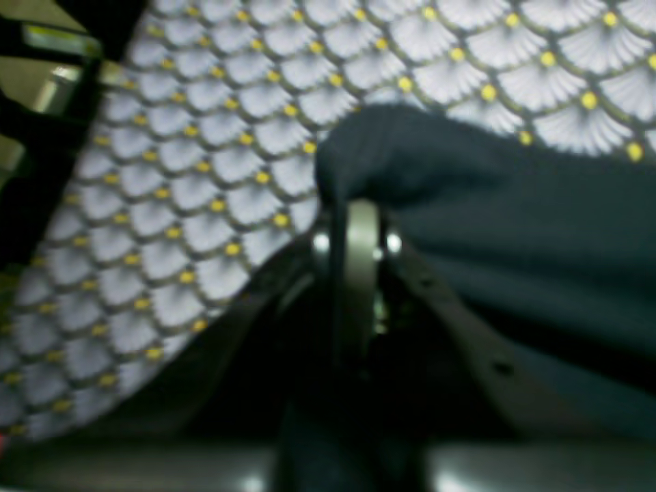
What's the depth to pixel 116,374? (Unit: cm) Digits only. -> 19.1
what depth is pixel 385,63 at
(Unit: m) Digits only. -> 0.189
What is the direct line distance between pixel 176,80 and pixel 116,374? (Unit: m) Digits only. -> 0.176
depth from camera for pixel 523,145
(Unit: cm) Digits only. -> 14.9
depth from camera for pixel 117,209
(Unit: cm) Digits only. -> 22.4
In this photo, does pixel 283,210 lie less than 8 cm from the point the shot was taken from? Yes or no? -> No
